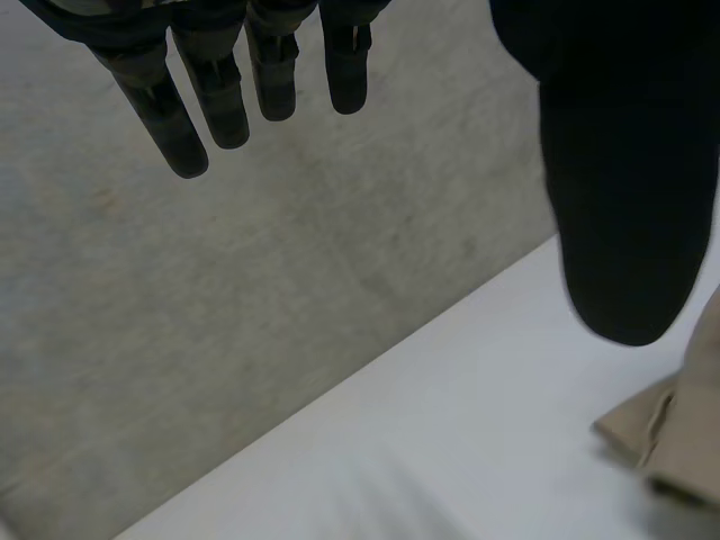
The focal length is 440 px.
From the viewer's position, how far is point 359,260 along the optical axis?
71.8cm

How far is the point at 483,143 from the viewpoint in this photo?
0.784 m

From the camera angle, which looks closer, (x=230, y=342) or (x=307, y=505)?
(x=307, y=505)

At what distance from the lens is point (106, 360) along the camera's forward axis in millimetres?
612

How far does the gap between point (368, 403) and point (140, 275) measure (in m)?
0.367

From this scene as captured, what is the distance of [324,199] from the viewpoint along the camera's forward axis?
70.1cm

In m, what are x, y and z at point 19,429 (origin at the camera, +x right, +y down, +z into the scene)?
(-0.455, 0.207, 0.583)

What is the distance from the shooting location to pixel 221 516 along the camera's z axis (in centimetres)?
51.6

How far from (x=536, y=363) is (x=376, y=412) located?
0.667 feet

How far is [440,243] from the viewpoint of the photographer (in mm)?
760

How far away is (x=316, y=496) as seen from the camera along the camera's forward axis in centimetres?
44.9

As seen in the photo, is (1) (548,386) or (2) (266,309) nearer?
(1) (548,386)

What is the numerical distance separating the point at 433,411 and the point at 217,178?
44.8 cm

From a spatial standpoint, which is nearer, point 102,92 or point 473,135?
point 102,92

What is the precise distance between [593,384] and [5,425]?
2.321 ft

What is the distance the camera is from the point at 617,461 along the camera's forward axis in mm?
295

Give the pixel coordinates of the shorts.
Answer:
(674, 432)

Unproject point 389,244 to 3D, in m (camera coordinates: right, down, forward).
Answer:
(0.048, -0.048, 0.734)
